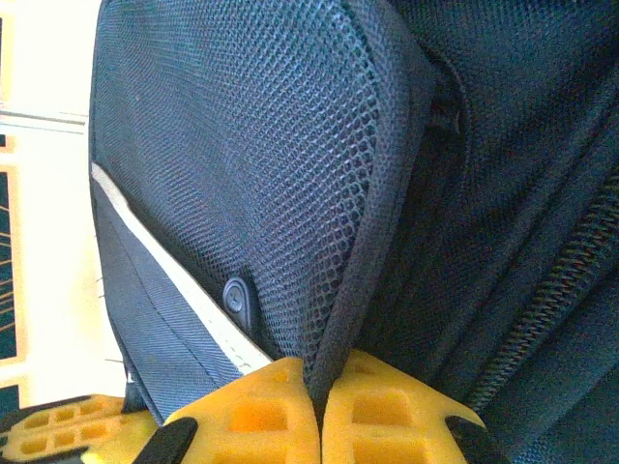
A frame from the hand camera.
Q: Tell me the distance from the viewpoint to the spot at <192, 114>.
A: 13.0cm or so.
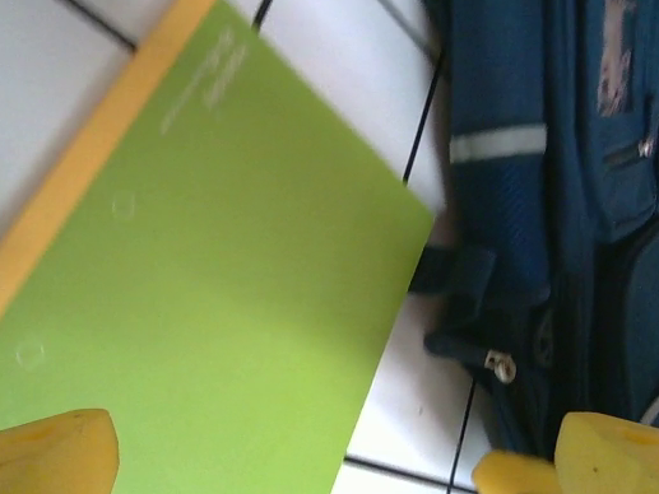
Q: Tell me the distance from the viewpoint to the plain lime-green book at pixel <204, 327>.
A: 16.9cm or so.
